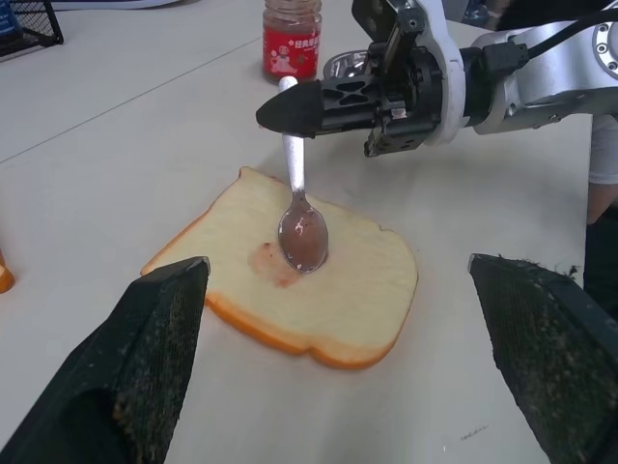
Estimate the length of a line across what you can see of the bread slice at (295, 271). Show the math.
Real size ≈ 13.8 cm
Edge pixels: (190, 225), (404, 320)
Size in pixels = √((404 − 190)² + (320 − 225)²) = 234 px
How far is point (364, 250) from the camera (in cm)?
23.7
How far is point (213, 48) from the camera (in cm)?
45.5
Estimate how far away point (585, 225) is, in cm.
29.5
